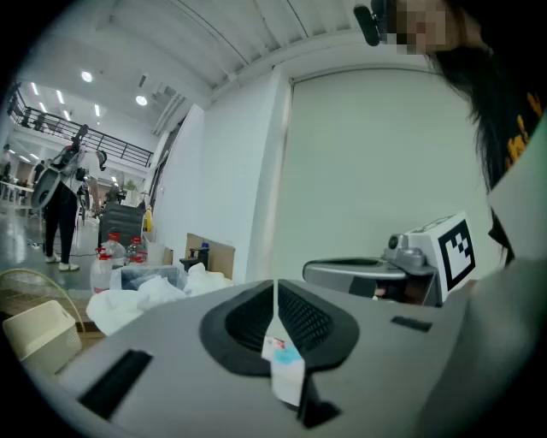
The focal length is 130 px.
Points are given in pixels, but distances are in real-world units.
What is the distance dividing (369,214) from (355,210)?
0.07m

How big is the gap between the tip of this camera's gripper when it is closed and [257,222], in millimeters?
535

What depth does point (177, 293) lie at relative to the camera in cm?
49.2

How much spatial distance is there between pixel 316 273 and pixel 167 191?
2161 mm

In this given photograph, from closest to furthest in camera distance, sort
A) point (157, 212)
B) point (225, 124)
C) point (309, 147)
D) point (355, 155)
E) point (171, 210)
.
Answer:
point (355, 155) → point (309, 147) → point (225, 124) → point (171, 210) → point (157, 212)

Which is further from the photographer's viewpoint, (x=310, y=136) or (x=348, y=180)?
(x=310, y=136)

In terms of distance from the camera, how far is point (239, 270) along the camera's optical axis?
1.960 ft

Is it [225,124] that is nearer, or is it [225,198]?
[225,198]

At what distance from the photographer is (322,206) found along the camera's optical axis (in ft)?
2.02

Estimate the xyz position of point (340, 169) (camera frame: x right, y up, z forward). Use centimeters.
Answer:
(33.8, 24.8, 60.3)

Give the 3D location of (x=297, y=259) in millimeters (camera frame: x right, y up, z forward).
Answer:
(110, -213, 629)

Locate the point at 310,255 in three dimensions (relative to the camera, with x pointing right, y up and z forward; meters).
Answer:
(0.173, -0.185, 0.602)

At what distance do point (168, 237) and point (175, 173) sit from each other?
2.926ft

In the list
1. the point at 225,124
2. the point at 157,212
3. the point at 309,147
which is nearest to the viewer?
the point at 309,147

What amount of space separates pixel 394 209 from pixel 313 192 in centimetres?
40.2

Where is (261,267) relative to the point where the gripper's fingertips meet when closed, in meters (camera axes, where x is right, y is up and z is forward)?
(-0.079, -0.214, 0.552)

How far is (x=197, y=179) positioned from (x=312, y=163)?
3.189 feet

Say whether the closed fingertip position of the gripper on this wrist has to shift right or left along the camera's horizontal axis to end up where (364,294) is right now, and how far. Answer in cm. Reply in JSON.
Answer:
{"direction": "right", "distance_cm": 7.2}

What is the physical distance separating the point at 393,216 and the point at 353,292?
587 millimetres

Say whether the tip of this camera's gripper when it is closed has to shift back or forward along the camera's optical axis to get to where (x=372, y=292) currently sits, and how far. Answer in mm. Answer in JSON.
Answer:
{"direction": "back", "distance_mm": 21}

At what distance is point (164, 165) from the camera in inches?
126.30

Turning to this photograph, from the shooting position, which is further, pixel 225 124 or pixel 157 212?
pixel 157 212

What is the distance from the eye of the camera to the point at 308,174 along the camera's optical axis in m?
0.68

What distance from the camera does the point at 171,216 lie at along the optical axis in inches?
49.71

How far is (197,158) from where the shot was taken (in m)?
1.13

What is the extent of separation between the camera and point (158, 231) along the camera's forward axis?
1511 mm

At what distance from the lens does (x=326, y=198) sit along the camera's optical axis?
2.024 ft
